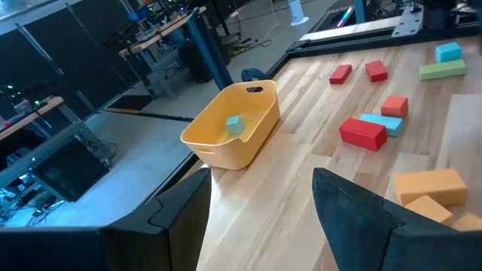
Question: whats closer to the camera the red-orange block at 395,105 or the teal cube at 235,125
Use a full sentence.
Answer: In the comparison between the red-orange block at 395,105 and the teal cube at 235,125, the closer to the camera is the red-orange block.

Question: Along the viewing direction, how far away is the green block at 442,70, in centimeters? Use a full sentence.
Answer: From the lens, the green block at 442,70 is about 42.0 centimeters away.

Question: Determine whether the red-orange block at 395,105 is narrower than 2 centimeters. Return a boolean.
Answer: False

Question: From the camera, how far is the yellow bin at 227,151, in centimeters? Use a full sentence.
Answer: The range from the camera to the yellow bin at 227,151 is 41.8 centimeters.

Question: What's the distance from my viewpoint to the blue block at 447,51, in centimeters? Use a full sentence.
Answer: Seen from the camera, the blue block at 447,51 lies at a depth of 43.1 centimeters.

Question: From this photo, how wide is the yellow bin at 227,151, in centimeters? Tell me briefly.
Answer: The yellow bin at 227,151 is approximately 21.5 centimeters in width.

